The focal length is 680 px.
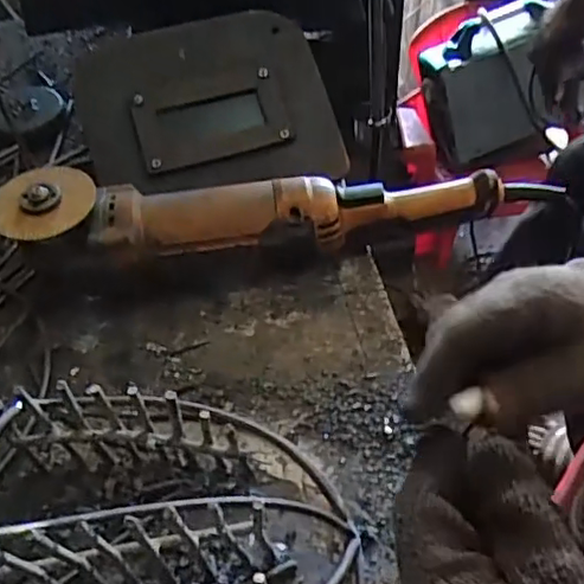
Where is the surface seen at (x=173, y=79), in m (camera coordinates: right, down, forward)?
(-0.107, -0.191, 0.614)

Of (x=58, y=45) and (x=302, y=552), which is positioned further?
(x=58, y=45)

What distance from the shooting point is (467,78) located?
147.4 centimetres

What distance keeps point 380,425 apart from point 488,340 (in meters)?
0.147

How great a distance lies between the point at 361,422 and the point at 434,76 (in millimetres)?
1214

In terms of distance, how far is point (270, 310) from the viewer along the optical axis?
1.714ft

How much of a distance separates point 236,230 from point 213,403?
0.128 metres

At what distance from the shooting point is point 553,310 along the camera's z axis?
31.6cm

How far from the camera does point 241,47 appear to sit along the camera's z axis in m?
0.630

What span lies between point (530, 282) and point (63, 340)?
13.61 inches

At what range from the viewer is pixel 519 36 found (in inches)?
57.13

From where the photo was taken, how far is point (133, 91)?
0.602 meters

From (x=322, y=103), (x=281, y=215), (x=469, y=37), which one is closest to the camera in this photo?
(x=281, y=215)

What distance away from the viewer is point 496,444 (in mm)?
289

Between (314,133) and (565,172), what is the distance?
0.644 m

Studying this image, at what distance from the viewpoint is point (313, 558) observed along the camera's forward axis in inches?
15.46

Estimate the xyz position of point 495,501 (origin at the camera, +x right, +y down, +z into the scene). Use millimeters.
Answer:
(84, 87, 279)

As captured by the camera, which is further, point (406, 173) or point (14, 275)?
point (406, 173)

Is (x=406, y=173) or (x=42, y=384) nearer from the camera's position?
(x=42, y=384)

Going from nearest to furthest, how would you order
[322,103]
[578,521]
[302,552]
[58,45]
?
[578,521], [302,552], [322,103], [58,45]

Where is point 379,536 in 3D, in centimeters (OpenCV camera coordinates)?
(5.2, 14.4, 39.8)

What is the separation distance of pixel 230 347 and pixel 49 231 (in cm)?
15.2

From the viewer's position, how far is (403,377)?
473 mm
